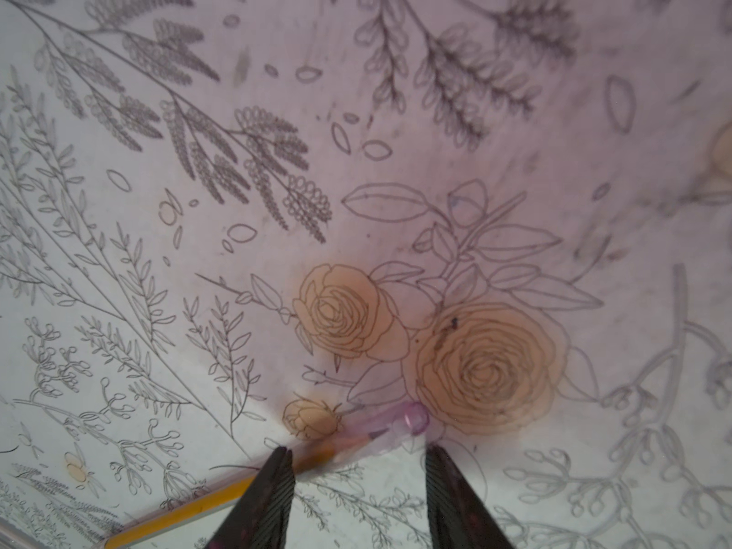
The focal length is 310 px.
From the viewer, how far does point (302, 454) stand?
101 mm

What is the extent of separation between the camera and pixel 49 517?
0.157m

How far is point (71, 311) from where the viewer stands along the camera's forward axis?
0.339 ft

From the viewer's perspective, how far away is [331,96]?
0.066 metres

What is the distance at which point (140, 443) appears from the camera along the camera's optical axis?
0.390ft

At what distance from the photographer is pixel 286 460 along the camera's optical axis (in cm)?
8.2

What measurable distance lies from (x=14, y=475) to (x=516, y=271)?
0.248 m

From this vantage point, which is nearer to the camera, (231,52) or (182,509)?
(231,52)

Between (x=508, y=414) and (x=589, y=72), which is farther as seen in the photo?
(x=508, y=414)

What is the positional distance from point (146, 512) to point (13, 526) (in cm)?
11.9

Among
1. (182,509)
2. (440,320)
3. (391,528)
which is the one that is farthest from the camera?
(182,509)

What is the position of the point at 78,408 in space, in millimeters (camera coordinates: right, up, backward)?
(-116, -51, -120)

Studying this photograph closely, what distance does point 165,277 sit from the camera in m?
0.090

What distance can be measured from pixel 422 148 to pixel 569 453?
82mm

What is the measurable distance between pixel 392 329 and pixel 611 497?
0.073 metres

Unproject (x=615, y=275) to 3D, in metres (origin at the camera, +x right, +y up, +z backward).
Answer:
(0.053, 0.000, -0.066)

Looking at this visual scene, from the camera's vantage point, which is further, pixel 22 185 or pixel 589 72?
pixel 22 185

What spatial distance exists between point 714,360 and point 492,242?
0.173 feet

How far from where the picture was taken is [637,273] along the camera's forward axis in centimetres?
6.5

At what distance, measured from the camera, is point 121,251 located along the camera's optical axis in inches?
3.58

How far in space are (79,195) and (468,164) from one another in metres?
0.106

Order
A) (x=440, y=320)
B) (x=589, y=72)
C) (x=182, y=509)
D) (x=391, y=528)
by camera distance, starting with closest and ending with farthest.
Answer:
(x=589, y=72) < (x=440, y=320) < (x=391, y=528) < (x=182, y=509)

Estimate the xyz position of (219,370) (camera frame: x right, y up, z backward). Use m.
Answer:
(-0.047, -0.029, -0.097)
